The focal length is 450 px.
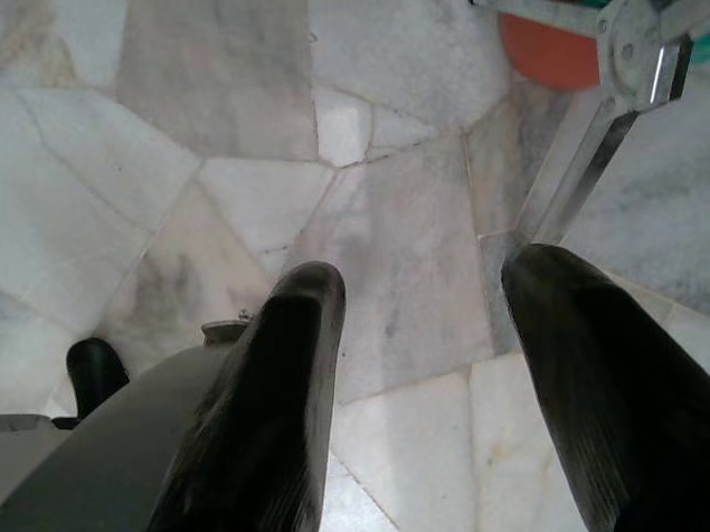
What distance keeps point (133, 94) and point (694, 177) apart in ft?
2.50

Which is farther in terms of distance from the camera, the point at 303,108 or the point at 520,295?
the point at 303,108

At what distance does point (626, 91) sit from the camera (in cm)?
29.0

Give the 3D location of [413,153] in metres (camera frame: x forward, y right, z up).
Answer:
(0.615, 0.080, 0.153)

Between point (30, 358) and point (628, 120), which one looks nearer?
point (628, 120)

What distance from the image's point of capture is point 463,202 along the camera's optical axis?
2.040ft

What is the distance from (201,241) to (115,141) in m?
0.17

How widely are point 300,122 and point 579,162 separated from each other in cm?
35.9

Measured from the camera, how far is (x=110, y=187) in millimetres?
605

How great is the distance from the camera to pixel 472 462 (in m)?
0.64

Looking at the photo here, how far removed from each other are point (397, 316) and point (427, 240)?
0.374 ft

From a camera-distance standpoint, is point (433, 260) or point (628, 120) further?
point (433, 260)

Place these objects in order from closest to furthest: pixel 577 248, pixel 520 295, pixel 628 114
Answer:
pixel 520 295
pixel 628 114
pixel 577 248

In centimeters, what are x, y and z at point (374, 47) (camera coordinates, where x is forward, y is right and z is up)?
(59.7, 2.6, 29.2)

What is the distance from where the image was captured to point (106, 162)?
0.60m

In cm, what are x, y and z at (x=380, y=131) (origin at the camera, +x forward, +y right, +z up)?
(60.9, 3.5, 18.2)

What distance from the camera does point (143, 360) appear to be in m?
0.63

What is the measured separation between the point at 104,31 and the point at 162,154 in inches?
6.77

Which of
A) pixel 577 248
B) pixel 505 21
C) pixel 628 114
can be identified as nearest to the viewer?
pixel 628 114

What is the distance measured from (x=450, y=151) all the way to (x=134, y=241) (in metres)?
0.45

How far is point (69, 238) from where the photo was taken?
0.61m

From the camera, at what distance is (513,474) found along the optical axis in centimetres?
64.6

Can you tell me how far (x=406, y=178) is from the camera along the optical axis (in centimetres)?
61.8
